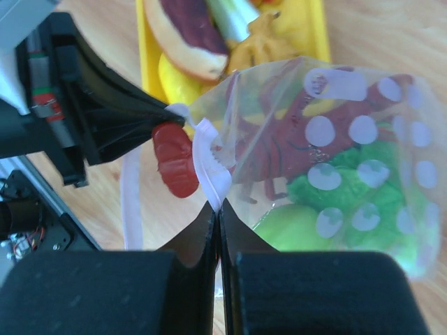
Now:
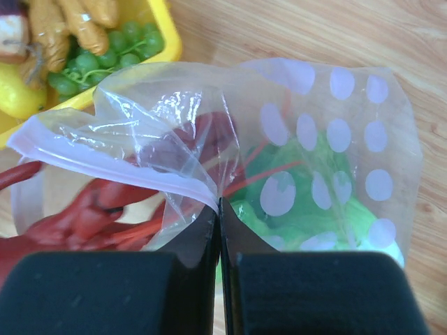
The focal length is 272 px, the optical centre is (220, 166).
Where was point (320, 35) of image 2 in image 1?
[443, 119]
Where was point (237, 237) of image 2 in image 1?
on the gripper
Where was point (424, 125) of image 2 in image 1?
out of view
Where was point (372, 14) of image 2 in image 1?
out of view
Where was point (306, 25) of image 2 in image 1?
[432, 109]
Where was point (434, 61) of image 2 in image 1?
out of view
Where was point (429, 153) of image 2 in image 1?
out of view
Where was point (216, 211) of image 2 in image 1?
on the gripper
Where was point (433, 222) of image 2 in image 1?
out of view
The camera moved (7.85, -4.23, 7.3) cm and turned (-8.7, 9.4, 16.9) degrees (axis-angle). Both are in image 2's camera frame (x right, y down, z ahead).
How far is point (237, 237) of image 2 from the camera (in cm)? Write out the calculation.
In image 1: it moves with the camera, so can't triangulate
Estimated depth ~ 8.8 cm
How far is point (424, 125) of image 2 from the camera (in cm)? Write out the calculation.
In image 1: out of view, so can't triangulate
Estimated depth ~ 26.5 cm
